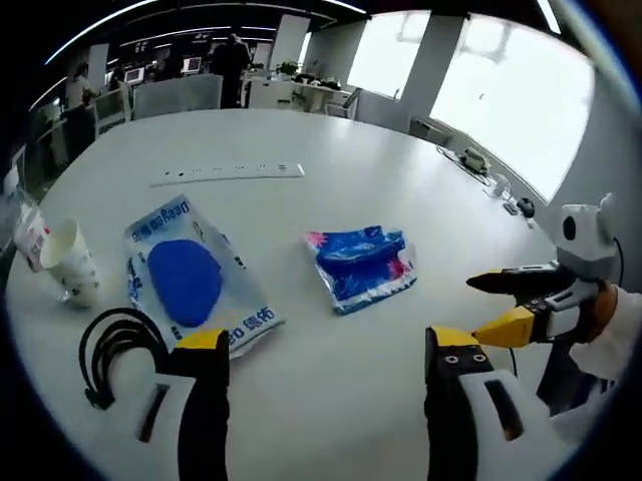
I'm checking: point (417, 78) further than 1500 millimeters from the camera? Yes
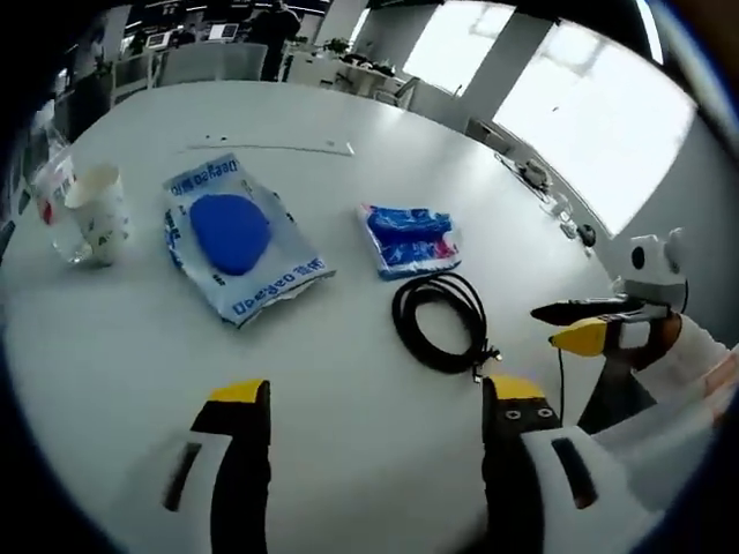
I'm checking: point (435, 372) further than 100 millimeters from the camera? Yes
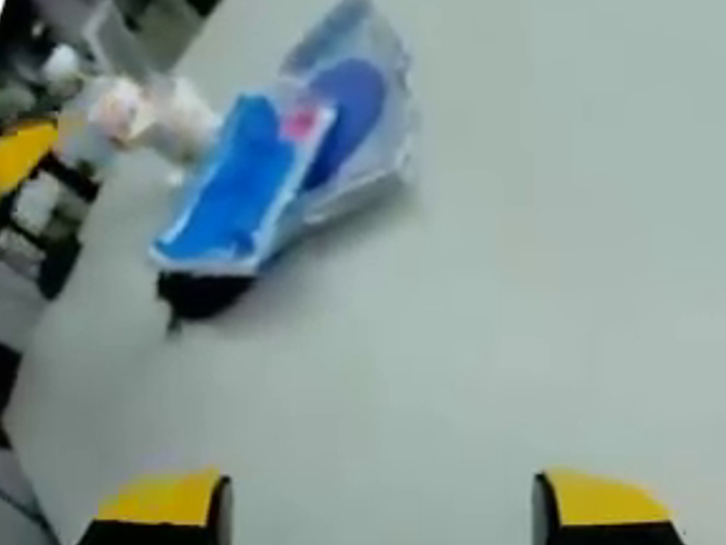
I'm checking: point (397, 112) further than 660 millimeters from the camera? No
